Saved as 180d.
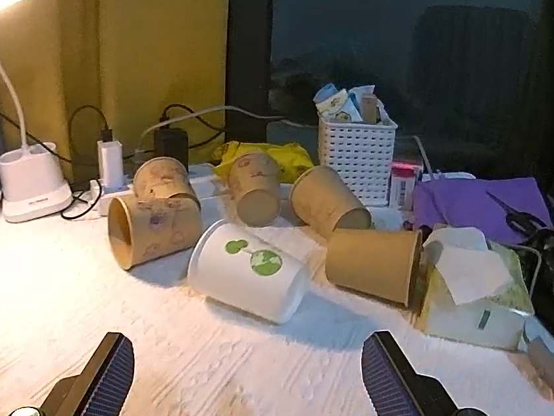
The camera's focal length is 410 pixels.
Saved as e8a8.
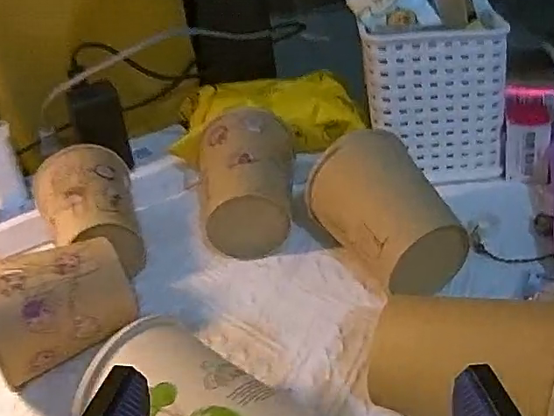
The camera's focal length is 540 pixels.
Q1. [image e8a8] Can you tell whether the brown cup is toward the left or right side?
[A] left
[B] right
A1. B

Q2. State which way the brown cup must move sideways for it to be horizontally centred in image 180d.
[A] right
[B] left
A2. A

